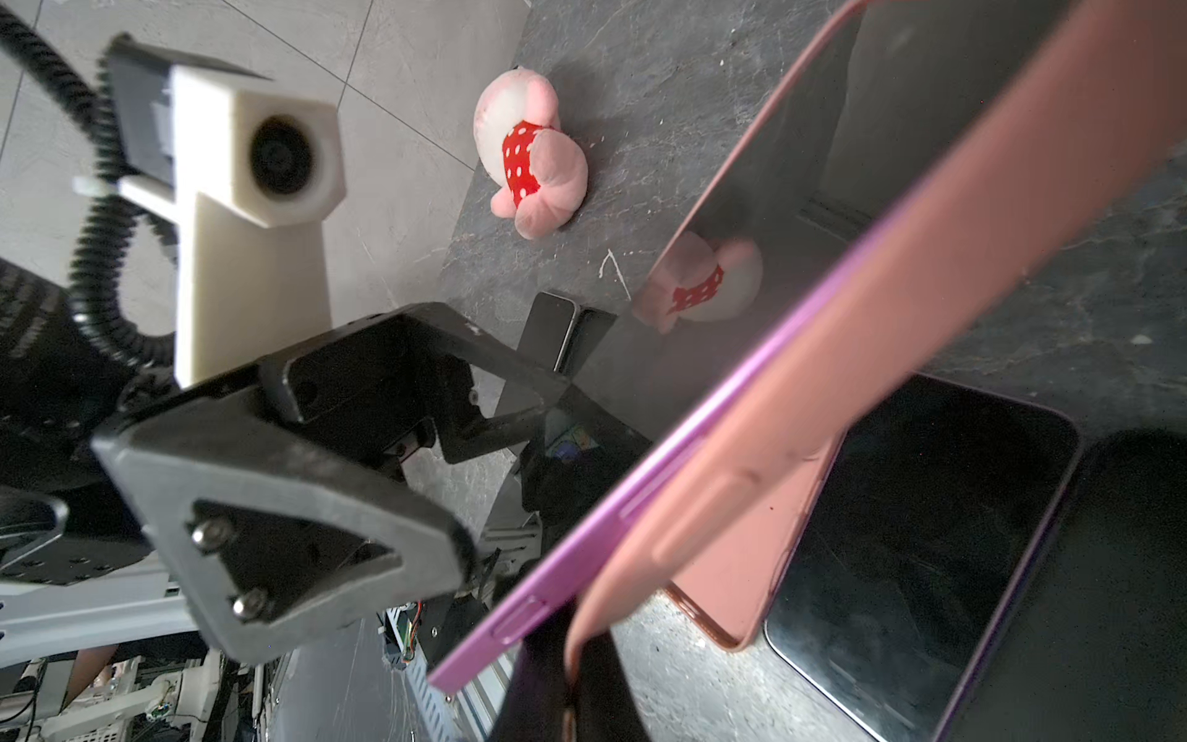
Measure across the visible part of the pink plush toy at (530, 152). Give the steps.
Physical span ≈ 16.1 cm
Opposite edges: (511, 70), (550, 232)
Span in the image = √((550 − 511)² + (232 − 70)²) = 167 px
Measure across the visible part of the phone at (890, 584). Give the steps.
Physical span ≈ 14.8 cm
Opposite edges: (829, 697), (993, 395)
Span in the image = √((993 − 829)² + (697 − 395)²) = 344 px
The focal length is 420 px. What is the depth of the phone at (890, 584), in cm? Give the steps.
Distance = focal length × physical span ÷ span in the image = 420 × 14.8 ÷ 344 = 18.1 cm
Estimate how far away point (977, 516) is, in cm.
17.4
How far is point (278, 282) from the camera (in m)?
0.13
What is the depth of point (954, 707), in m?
0.17
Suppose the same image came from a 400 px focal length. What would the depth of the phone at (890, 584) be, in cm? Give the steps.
Distance = focal length × physical span ÷ span in the image = 400 × 14.8 ÷ 344 = 17.2 cm
